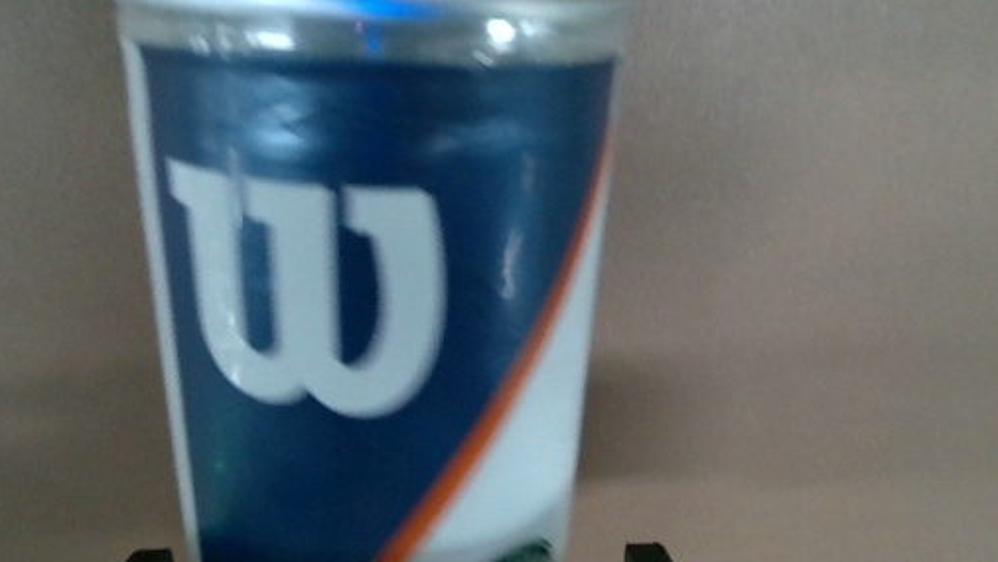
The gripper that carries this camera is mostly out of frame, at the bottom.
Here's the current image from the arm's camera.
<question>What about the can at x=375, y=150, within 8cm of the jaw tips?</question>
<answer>No.</answer>
